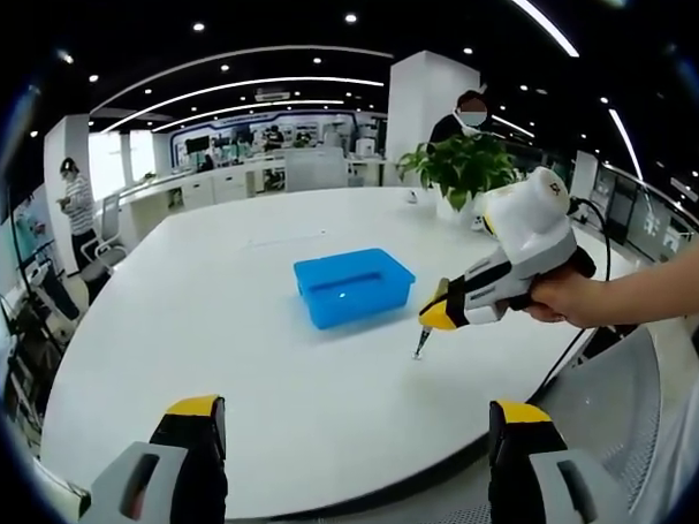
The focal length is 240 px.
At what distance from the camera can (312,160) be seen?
161.5 cm

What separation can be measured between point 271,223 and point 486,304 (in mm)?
676

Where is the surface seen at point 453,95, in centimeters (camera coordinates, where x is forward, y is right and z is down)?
(230.1, 122.5, -208.9)

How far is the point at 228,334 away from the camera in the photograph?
32.3cm

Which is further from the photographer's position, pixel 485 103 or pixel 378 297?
pixel 485 103

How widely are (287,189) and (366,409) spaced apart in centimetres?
156.4

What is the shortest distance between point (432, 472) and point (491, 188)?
0.74 m

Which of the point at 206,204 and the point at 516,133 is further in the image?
the point at 516,133

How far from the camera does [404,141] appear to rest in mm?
2859

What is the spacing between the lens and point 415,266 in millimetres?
504

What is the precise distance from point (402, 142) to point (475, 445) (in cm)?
331.7

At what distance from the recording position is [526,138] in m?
3.61

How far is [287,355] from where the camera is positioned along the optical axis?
29.6 centimetres

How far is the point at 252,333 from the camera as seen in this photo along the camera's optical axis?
0.33 meters

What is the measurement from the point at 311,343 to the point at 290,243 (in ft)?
1.10

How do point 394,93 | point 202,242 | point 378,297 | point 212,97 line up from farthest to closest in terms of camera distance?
point 212,97 → point 394,93 → point 202,242 → point 378,297

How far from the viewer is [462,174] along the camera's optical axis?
0.59 m

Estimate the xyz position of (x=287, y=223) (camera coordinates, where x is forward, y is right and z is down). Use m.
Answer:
(0.729, -0.190, -0.118)

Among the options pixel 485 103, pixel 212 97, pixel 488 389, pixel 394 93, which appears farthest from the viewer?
pixel 212 97

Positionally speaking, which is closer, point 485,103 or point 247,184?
point 485,103

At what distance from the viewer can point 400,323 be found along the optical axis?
353 mm

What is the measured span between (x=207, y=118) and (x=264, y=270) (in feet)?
19.30

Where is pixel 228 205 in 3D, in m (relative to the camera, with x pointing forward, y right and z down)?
(0.976, -0.536, -0.258)
